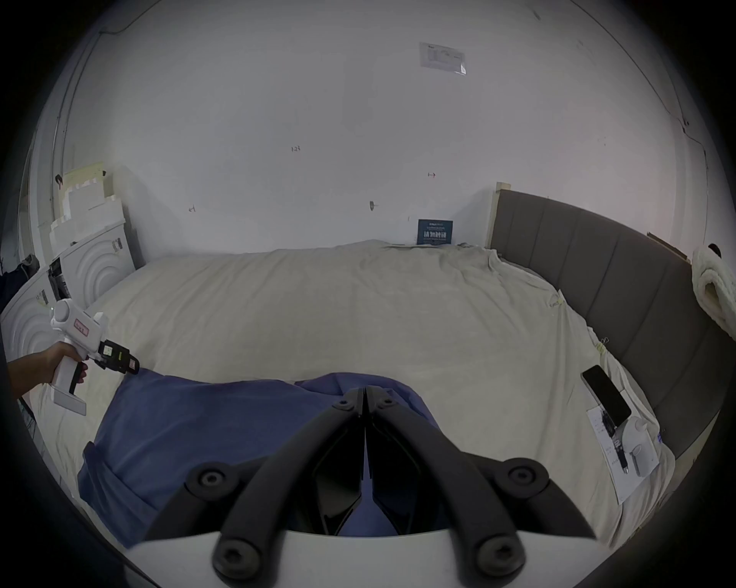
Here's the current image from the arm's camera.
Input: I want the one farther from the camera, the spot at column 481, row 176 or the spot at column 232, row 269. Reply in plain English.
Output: Looks like the spot at column 481, row 176.
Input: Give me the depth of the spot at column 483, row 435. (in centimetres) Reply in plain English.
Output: Looks like 23.8 cm.
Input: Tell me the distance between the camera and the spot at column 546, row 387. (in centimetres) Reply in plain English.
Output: Approximately 28.0 cm.
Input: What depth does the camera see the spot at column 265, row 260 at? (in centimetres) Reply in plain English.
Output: I'd say 81.4 cm.
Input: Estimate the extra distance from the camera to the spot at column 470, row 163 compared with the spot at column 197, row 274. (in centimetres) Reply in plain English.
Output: That's about 12.0 cm.
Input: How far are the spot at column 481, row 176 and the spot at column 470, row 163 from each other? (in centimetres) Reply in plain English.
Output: That's roughly 8.6 cm.
